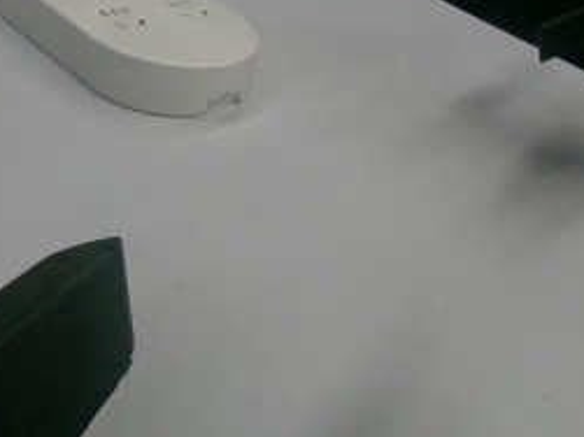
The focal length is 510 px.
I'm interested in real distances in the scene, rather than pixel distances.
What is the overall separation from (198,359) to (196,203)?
0.08 metres

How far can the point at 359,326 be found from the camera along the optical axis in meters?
0.20

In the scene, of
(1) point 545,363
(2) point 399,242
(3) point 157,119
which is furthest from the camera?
(3) point 157,119

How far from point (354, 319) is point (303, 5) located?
329 millimetres

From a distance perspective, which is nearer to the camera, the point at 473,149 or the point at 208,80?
the point at 208,80

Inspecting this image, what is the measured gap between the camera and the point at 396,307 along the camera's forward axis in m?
0.21

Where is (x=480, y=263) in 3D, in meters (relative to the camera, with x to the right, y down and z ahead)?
(0.095, 0.023, 0.248)

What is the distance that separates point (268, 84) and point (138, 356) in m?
0.21

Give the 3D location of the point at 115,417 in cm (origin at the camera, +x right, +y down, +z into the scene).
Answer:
(-5.3, 6.0, 15.5)

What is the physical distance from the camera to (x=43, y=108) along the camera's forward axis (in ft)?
0.83

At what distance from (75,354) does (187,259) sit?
0.440 feet

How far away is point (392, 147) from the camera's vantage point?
0.31 metres

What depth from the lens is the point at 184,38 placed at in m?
0.28

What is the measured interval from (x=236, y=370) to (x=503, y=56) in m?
0.43

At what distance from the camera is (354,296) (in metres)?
0.21

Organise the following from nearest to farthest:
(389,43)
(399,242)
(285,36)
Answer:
(399,242)
(285,36)
(389,43)

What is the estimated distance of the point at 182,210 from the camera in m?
0.23

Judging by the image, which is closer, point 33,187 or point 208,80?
point 33,187

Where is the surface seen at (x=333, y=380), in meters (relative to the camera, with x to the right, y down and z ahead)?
(0.015, 0.058, 0.182)

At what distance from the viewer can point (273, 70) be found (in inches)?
13.46

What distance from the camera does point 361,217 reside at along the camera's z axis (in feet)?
0.83

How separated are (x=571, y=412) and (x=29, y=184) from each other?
0.786 ft
